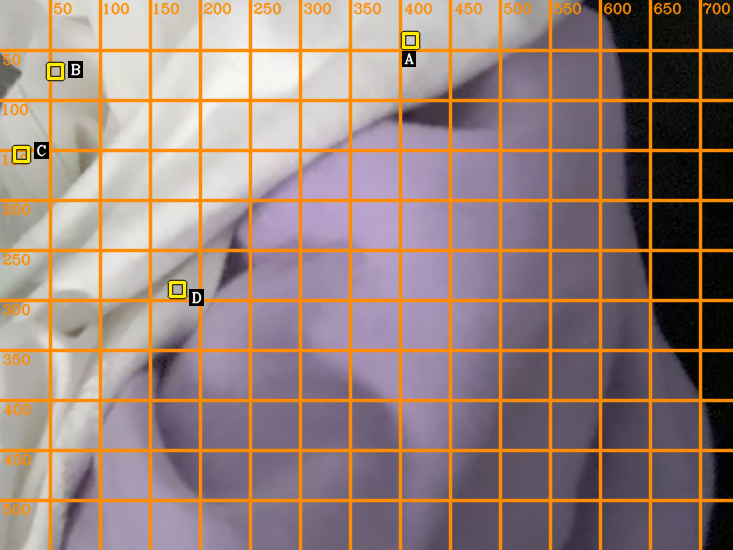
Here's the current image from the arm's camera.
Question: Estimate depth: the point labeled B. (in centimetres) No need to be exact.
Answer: 19

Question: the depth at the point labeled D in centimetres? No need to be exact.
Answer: 12

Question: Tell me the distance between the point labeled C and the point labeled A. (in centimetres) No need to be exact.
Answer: 12

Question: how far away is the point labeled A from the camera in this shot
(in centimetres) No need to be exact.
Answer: 11

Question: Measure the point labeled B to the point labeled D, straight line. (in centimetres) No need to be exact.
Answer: 11

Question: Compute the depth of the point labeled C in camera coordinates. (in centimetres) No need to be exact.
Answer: 19

